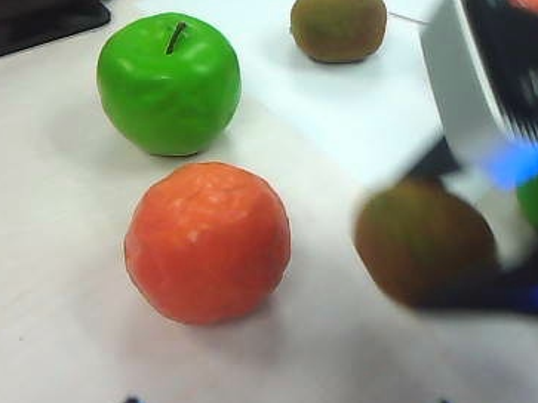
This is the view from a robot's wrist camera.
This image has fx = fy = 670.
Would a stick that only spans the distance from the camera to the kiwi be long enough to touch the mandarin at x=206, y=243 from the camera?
yes
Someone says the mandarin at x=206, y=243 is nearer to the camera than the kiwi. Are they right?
yes
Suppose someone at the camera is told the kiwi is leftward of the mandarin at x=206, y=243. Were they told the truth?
no
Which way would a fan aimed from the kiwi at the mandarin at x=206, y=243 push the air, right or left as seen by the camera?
left
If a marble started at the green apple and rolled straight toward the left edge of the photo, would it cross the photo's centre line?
no
